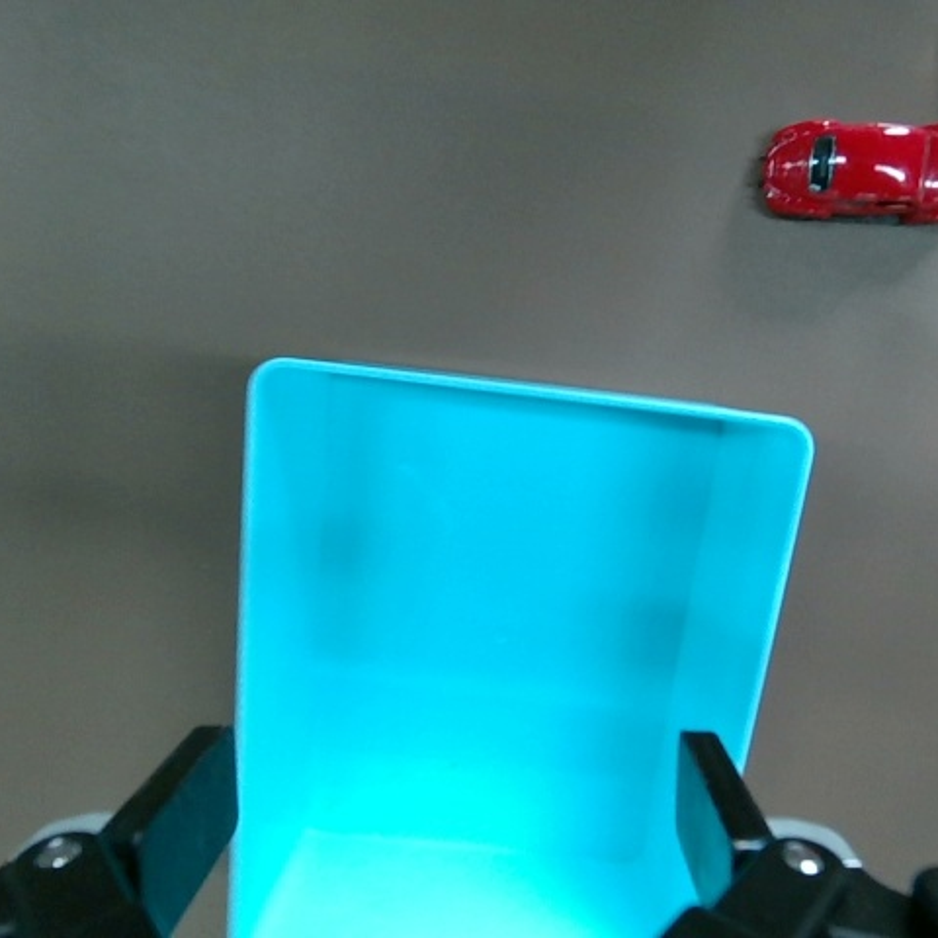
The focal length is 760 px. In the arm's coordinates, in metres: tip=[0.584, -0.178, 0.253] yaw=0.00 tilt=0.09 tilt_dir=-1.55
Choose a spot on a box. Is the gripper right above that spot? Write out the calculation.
Box: pixel (509, 647)
Spot straight below the gripper: (487, 478)
Error right in the picture ≈ 0.010 m
Error up in the picture ≈ -0.104 m
Picture right, in the arm's axes = (cos(yaw), sin(yaw)) = (cos(0.00), sin(0.00)) = (1.000, 0.000)
Picture up, in the arm's axes = (-sin(yaw), cos(yaw)) = (0.000, 1.000)
Move = error right × picture right + error up × picture up = 0.010 × (1.000, 0.000) + (-0.104) × (0.000, 1.000) = (0.010, -0.104) m
Target = tip + move = (0.584, -0.178) + (0.010, -0.104) = (0.594, -0.282) m
Length of the move = √(0.010² + (-0.104)²) = 0.104 m
Lined up (within 0.02 m)? 0.104 ≥ 0.02, so no
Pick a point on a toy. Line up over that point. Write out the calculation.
Toy: pixel (874, 170)
Spot straight below the gripper: (487, 478)
Error right in the picture ≈ 0.187 m
Error up in the picture ≈ 0.156 m
Picture right, in the arm's axes = (cos(yaw), sin(yaw)) = (cos(0.00), sin(0.00)) = (1.000, 0.000)
Picture up, in the arm's axes = (-sin(yaw), cos(yaw)) = (0.000, 1.000)
Move = error right × picture right + error up × picture up = 0.187 × (1.000, 0.000) + 0.156 × (0.000, 1.000) = (0.187, 0.156) m
Target = tip + move = (0.584, -0.178) + (0.187, 0.156) = (0.771, -0.022) m
Length of the move = √(0.187² + 0.156²) = 0.244 m
Already lined up (within 0.02 m)? 0.244 ≥ 0.02, so no
